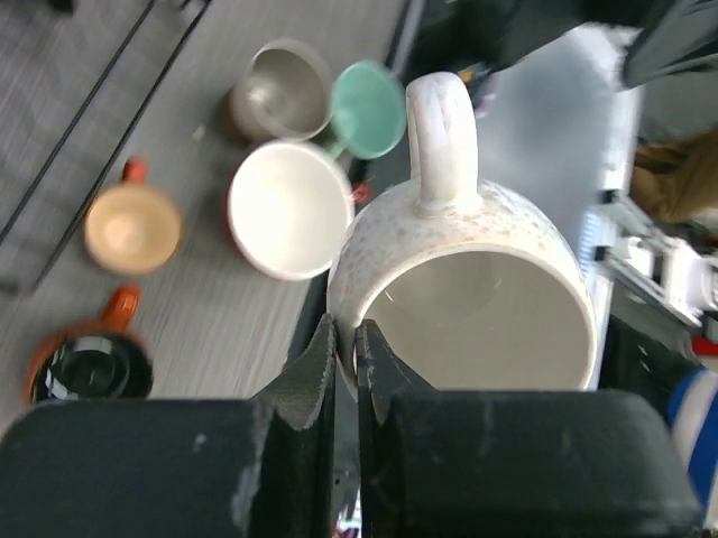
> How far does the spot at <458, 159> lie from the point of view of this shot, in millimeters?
122 mm from the camera.
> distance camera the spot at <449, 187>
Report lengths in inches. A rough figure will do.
I'd estimate 5 in.
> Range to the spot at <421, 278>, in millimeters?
I'd say 187 mm.
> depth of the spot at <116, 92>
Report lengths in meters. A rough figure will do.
Approximately 0.35 m.
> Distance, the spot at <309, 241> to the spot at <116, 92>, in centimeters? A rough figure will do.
Roughly 20 cm.
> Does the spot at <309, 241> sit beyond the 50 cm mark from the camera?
No
